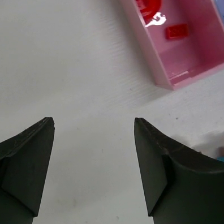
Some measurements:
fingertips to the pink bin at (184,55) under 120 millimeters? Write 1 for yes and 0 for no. 0
